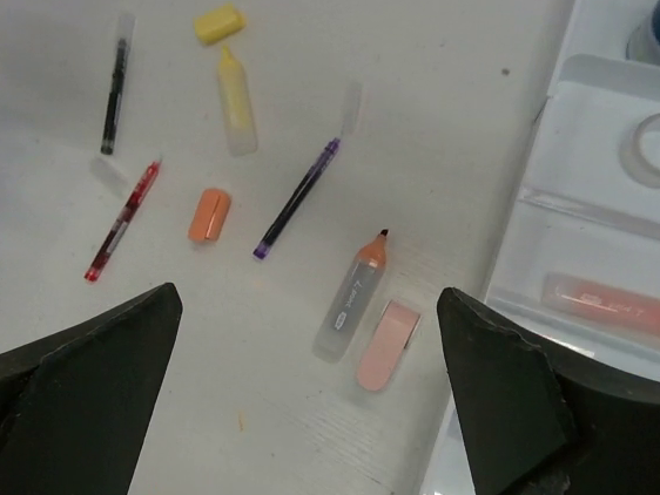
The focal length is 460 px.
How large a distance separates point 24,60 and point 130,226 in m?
0.221

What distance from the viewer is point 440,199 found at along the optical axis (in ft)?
1.162

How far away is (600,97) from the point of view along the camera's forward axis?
13.50 inches

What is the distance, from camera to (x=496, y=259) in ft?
1.041

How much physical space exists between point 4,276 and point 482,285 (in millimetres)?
412

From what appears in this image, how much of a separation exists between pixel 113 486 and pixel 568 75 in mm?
379

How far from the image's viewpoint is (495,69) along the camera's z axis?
36.6 cm

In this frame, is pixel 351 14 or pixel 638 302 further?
pixel 351 14

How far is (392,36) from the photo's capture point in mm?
386

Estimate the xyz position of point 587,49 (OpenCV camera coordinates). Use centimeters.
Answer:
(19.9, -15.3, 35.2)

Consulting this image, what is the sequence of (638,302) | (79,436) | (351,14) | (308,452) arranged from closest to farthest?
(79,436)
(638,302)
(308,452)
(351,14)

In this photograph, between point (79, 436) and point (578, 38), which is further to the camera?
point (578, 38)

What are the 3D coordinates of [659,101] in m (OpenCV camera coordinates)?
(0.241, -0.107, 0.335)

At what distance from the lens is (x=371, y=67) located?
385 millimetres

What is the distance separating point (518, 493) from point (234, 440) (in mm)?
295

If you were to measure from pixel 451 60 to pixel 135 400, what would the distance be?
0.352 metres

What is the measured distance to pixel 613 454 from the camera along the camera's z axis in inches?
2.47

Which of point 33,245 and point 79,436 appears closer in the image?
point 79,436

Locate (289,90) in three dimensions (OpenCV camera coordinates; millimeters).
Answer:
(-35, -134, 393)

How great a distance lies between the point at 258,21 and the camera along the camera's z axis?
16.20 inches

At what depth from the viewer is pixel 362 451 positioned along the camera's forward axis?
331 mm

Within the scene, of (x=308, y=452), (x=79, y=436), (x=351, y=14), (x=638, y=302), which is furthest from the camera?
(x=351, y=14)

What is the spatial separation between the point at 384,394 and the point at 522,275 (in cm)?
13.2
